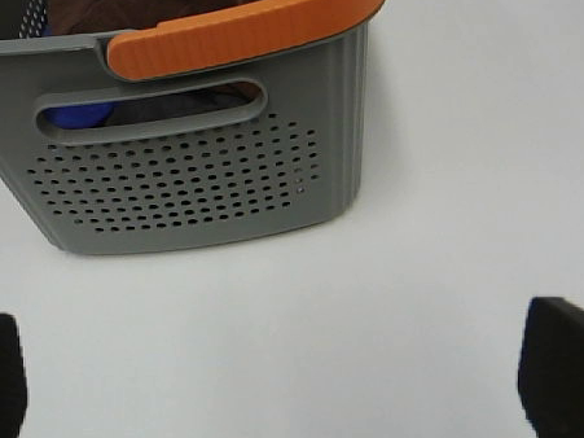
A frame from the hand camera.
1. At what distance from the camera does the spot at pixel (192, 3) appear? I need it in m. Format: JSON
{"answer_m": 0.493}
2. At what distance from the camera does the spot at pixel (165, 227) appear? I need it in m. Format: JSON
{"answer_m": 0.413}
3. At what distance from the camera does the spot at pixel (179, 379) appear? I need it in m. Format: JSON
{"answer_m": 0.387}
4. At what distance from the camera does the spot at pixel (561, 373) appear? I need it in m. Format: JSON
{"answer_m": 0.110}
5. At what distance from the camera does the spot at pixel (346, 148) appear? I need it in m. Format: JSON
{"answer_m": 0.391}
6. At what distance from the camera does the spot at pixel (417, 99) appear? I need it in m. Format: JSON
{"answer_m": 0.515}
